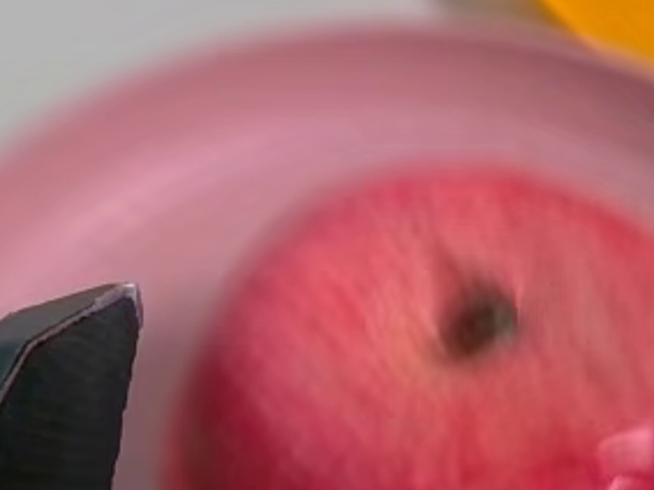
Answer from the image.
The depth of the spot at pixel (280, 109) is 20.8 centimeters.
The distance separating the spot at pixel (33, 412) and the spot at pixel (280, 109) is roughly 14.1 centimeters.
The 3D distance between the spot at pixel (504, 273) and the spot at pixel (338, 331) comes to 1.9 centimeters.
